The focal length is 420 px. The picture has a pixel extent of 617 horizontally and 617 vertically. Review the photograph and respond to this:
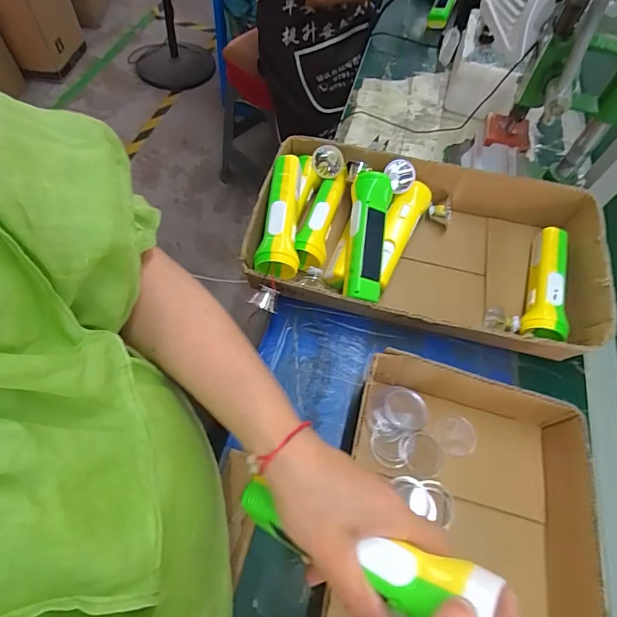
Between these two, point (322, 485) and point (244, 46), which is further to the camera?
point (244, 46)

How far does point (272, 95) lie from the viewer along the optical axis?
1.19m

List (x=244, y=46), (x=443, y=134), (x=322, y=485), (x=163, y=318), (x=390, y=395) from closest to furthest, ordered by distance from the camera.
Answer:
(x=322, y=485), (x=163, y=318), (x=390, y=395), (x=443, y=134), (x=244, y=46)

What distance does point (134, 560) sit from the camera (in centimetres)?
22.5

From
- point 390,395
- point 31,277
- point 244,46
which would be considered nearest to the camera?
point 31,277

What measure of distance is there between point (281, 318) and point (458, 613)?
1.221 feet

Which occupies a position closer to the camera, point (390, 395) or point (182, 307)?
point (182, 307)

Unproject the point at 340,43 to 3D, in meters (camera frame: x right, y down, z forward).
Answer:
(0.082, -0.674, 1.018)

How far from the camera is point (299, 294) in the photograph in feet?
1.68

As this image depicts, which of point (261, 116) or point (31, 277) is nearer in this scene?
point (31, 277)

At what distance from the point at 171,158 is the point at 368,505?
5.830ft

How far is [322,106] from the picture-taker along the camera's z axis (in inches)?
44.38

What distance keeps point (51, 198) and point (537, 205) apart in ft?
1.95

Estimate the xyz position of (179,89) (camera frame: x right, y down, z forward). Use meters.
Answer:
(-0.669, -1.139, 2.091)

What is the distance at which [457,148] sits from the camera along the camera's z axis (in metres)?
0.71

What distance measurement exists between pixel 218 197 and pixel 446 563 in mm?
1547

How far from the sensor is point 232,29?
5.462 feet

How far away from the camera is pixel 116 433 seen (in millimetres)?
232

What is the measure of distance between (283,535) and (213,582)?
57 millimetres

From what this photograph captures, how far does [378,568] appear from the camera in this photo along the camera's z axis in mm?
247

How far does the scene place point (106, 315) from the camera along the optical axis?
10.23 inches

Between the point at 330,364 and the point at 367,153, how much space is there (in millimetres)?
295

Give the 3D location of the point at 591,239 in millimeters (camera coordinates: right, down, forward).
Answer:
(365, -90, 536)
